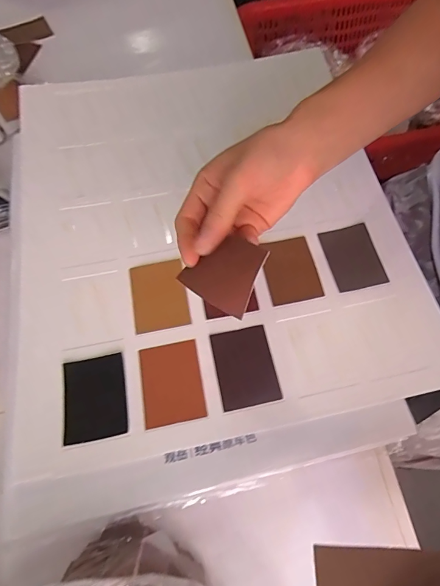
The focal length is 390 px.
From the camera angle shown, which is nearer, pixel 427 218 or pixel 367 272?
pixel 367 272

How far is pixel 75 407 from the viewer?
1.006 ft

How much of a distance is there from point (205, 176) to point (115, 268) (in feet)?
0.416

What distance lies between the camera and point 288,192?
0.986 ft

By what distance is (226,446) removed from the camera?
286 mm

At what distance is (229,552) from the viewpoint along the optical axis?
0.275m

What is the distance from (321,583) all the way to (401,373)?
0.599 feet

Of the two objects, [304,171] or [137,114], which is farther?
[137,114]

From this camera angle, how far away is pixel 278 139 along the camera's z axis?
0.923 feet

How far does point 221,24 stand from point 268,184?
0.585 m

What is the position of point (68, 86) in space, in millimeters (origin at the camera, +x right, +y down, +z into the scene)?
(-168, -231, 486)

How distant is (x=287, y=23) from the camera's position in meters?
0.708

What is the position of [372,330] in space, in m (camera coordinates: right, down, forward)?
(0.132, 0.034, 0.319)

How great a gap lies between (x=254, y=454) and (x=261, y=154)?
0.713ft

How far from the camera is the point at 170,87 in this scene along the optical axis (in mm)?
489

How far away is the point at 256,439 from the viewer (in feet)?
0.940

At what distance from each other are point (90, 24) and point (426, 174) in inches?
20.32

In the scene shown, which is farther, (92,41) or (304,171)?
(92,41)

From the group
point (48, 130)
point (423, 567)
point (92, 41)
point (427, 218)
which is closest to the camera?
point (423, 567)

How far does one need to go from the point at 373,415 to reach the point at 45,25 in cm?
67.4

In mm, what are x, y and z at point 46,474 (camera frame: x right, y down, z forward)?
(-122, 132, 282)

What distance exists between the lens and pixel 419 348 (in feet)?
0.997

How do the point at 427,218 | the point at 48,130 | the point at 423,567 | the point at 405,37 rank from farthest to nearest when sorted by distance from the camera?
the point at 48,130
the point at 427,218
the point at 405,37
the point at 423,567
